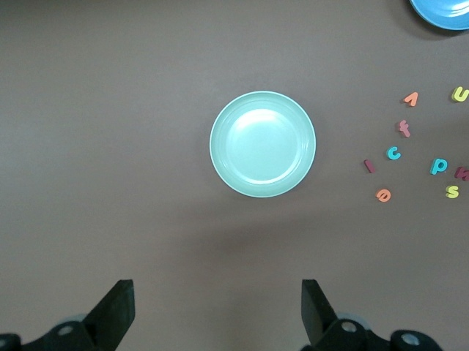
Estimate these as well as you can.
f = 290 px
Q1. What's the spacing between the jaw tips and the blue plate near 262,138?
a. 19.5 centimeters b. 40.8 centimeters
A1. b.

